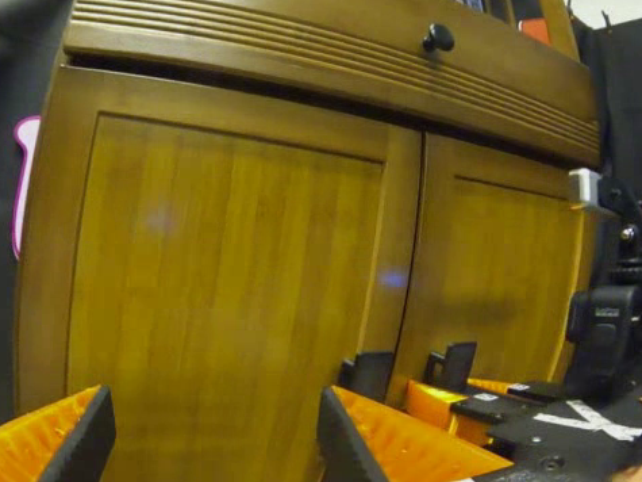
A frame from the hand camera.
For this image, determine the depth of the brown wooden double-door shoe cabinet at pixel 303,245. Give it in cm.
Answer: 30.1 cm
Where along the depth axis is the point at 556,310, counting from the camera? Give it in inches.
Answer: 16.9 in
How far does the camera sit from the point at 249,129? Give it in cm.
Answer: 27.7 cm
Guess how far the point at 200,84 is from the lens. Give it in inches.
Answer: 10.4 in
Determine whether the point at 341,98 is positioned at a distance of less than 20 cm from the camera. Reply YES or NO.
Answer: NO
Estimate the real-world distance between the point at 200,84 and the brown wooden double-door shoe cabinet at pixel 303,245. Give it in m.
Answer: 0.144 m
